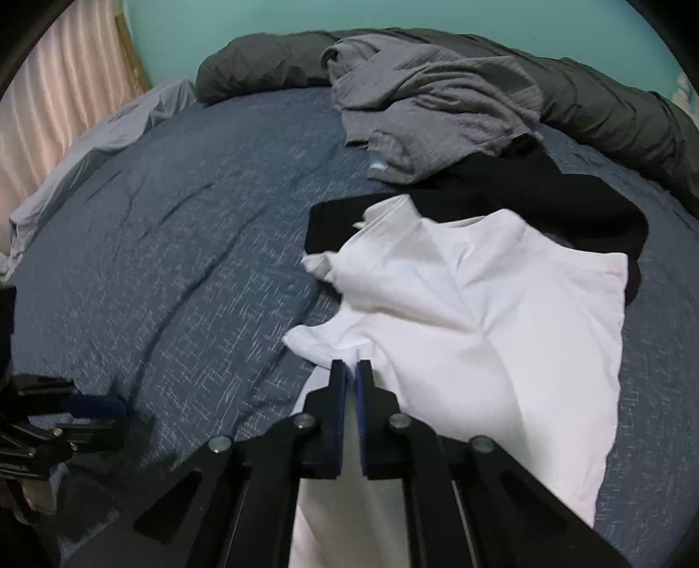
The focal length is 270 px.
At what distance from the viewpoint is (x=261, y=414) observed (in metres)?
0.143

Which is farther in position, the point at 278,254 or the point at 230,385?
the point at 278,254

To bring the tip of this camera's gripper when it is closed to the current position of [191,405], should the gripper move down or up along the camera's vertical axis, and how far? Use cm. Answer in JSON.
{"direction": "down", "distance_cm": 3.3}

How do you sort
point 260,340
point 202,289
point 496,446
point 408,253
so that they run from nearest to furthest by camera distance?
point 496,446 → point 408,253 → point 260,340 → point 202,289

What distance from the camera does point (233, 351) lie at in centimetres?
16.8

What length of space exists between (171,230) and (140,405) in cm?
20.4

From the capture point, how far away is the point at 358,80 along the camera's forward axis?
0.369 meters

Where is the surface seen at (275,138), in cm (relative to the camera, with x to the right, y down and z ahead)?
(-12.6, -26.8, 37.5)

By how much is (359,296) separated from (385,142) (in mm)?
205

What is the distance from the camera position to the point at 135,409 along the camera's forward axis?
0.473 feet

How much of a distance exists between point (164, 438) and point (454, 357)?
19.2cm

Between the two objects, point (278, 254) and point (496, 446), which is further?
point (278, 254)

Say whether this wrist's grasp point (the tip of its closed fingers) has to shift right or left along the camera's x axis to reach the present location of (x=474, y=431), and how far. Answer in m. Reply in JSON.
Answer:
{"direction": "right", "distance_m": 0.058}

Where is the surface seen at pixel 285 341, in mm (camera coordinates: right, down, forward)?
(-42, 26, 167)

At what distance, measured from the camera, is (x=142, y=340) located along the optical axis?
17.7 centimetres

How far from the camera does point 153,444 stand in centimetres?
13.1

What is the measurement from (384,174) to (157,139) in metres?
0.798

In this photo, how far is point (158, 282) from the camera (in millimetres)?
212

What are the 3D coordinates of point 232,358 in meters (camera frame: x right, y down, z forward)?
(-0.079, 0.039, 0.165)

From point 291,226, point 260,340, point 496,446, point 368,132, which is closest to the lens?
point 496,446

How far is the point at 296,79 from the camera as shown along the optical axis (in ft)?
1.760

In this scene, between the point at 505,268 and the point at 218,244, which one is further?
the point at 218,244

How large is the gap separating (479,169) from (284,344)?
0.236 m

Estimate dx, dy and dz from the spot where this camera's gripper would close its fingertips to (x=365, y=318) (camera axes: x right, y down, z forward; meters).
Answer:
(0.007, -0.026, 0.027)

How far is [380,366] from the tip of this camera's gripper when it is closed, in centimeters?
1.5

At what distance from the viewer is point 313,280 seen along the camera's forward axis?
0.645 feet

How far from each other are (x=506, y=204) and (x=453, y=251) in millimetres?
94
